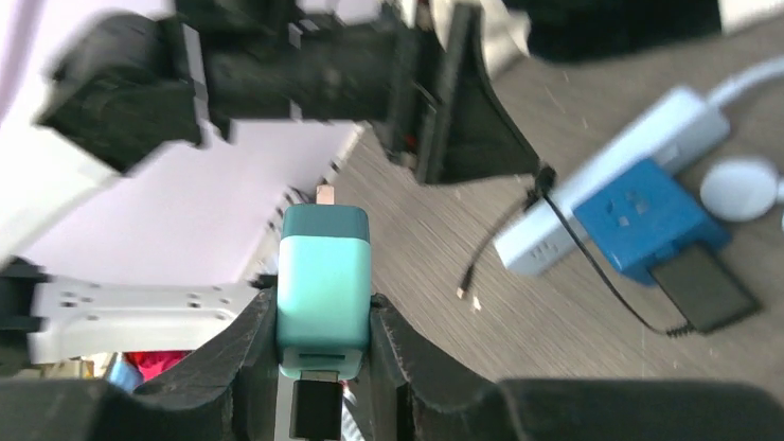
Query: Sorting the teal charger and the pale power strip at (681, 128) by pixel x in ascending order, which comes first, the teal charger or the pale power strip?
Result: the teal charger
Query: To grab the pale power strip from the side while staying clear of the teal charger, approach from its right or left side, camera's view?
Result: right
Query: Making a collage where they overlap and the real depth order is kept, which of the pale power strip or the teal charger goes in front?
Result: the teal charger
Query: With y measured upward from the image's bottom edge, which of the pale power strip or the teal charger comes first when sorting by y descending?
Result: the pale power strip
